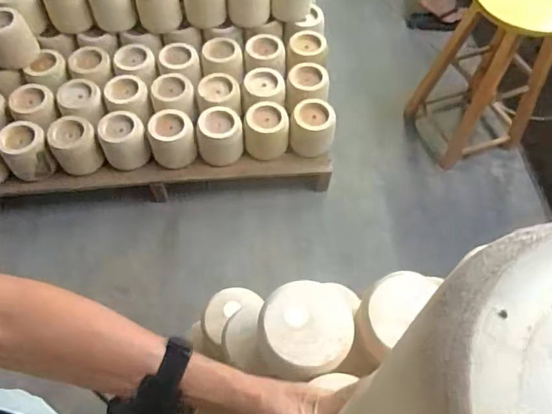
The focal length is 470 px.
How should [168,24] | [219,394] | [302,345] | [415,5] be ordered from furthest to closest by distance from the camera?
[415,5] > [168,24] > [302,345] > [219,394]

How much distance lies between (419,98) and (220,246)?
84.4cm

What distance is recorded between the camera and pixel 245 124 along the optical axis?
4.657 ft

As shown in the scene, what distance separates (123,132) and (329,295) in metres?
0.948

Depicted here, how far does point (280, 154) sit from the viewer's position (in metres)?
1.503

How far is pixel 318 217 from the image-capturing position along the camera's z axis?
1.571 meters

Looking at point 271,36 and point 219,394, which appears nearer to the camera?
point 219,394

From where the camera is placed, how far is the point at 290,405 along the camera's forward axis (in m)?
0.389

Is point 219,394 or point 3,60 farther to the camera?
point 3,60

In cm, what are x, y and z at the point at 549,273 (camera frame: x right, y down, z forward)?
(8.3, 2.0, 14.3)

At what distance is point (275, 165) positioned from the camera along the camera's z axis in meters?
1.502

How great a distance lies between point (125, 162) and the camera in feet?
4.755

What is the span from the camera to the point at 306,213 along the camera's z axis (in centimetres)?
156.5

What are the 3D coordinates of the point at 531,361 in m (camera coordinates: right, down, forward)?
(0.071, 0.043, 0.128)

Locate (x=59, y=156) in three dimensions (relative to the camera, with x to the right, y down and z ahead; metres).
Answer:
(-0.648, -0.148, 1.406)

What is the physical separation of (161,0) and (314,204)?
31.76 inches

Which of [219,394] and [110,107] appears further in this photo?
[110,107]

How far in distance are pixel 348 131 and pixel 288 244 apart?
1.510ft

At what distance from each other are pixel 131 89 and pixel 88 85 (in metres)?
0.132

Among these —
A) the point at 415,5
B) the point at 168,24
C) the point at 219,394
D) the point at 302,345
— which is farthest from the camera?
the point at 415,5

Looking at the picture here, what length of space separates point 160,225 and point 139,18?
0.690 metres

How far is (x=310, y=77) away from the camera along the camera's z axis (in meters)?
1.524

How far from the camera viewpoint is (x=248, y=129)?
1424 mm
